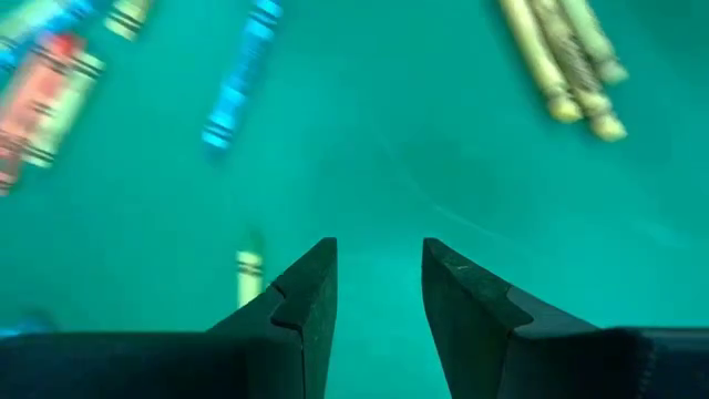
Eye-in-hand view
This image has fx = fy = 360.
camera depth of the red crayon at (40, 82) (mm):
205
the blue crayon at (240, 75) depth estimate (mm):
187
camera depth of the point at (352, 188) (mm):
185
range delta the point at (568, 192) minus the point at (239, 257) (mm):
-36
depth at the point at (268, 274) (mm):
200
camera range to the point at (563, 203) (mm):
166
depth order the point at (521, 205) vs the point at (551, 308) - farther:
point at (521, 205)
